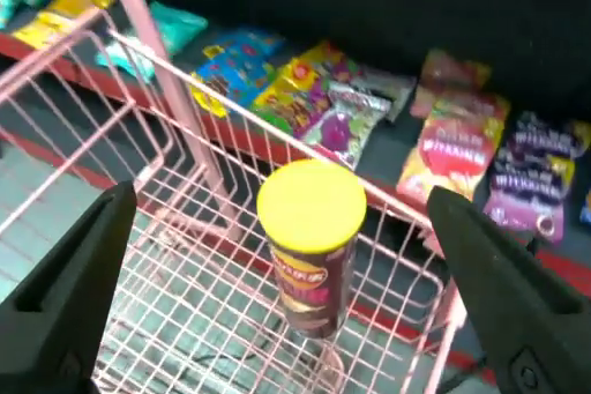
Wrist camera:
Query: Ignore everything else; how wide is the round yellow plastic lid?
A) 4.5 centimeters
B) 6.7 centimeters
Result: B
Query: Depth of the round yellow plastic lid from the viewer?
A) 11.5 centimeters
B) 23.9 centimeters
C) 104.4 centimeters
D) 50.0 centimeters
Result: B
